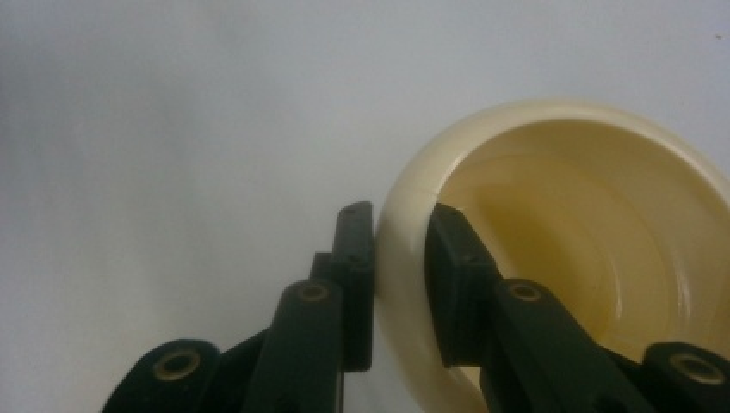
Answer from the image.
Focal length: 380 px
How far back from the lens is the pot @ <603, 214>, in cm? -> Maybe 11.1 cm.
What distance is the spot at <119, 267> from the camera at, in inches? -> The depth is 8.2 in.
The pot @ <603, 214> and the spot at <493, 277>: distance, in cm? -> Around 6.4 cm.
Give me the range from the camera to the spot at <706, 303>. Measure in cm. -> Close to 9.0 cm.
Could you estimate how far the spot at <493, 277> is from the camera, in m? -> The spot at <493, 277> sits about 0.069 m away.
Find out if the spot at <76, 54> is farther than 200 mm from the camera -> yes
